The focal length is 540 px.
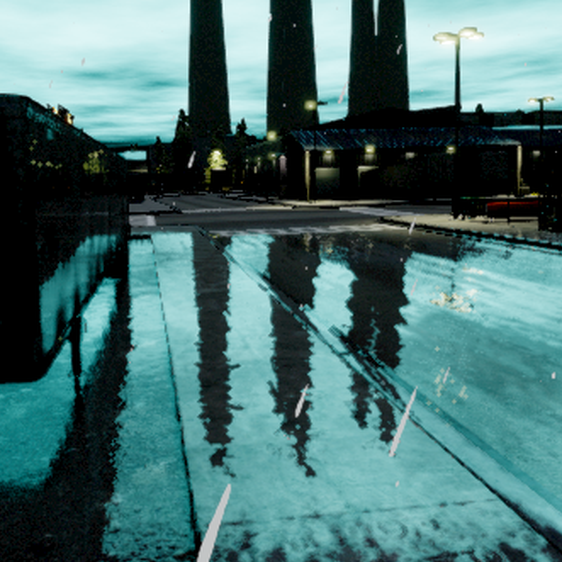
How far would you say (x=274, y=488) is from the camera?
499cm

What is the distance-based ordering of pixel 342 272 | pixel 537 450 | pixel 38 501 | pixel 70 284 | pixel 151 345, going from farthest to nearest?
1. pixel 342 272
2. pixel 151 345
3. pixel 70 284
4. pixel 537 450
5. pixel 38 501

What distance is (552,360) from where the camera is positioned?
9.39 meters

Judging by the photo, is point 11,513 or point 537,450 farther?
point 537,450

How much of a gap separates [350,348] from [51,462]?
15.4 ft

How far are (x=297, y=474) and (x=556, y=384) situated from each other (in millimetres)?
4790

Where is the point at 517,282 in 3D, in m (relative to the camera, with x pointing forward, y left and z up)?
(15.62, -6.05, 0.04)

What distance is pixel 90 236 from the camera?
9.27 m

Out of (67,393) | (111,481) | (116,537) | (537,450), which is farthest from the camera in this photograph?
(67,393)

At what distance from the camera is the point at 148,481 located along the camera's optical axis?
230 inches

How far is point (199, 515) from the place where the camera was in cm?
455

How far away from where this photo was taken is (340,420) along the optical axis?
6386 millimetres

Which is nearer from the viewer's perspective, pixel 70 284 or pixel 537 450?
pixel 537 450

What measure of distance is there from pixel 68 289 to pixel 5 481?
244 cm

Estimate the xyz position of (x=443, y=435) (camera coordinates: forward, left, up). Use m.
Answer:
(6.07, -1.60, -1.55)

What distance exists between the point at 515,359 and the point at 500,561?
5621mm

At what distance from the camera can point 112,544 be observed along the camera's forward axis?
484 cm

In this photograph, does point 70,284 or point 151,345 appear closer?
point 70,284

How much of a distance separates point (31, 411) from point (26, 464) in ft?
4.89

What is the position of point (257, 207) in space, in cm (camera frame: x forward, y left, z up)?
(5364, 262, 731)

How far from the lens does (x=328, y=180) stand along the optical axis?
64883 mm

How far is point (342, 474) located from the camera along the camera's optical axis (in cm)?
528

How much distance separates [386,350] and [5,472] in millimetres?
6226
